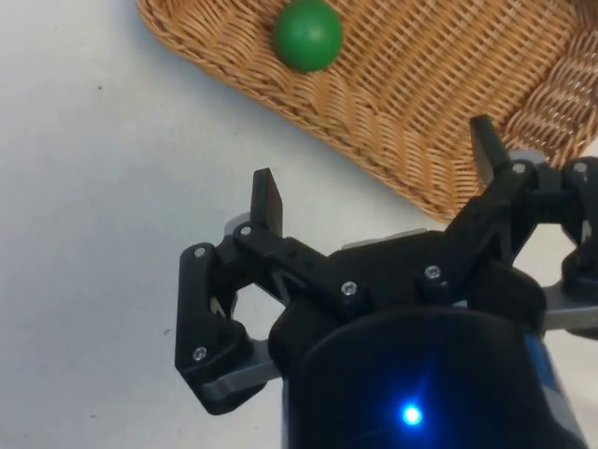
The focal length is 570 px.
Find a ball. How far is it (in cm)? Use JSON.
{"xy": [308, 36], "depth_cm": 35.0}
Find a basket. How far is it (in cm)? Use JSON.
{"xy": [411, 122], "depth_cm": 41.7}
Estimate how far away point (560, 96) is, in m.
0.40
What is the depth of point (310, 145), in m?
0.43
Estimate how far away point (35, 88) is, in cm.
40.1
